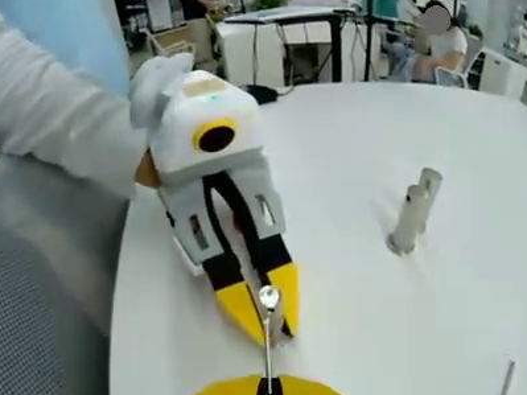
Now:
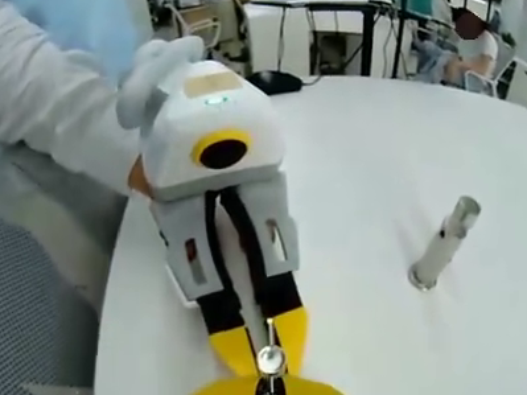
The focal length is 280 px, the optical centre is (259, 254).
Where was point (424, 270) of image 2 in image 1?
[400, 236]
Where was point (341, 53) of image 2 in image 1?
[313, 63]
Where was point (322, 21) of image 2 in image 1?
[293, 34]
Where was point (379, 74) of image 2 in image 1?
[350, 79]
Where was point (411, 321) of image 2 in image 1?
[395, 281]
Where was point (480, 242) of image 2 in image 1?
[452, 210]
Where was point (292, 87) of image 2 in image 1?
[268, 98]
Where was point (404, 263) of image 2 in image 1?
[382, 234]
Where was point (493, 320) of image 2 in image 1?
[473, 275]
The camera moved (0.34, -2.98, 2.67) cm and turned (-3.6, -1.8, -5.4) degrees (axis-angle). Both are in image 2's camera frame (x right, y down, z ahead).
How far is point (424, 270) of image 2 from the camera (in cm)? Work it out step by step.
Same point in image 1: (400, 236)
Lens distortion: too large to triangulate
Depth ≈ 18.8 cm
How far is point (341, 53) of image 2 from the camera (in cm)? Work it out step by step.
Same point in image 1: (313, 63)
Lens distortion: too large to triangulate
Depth ≈ 191.7 cm
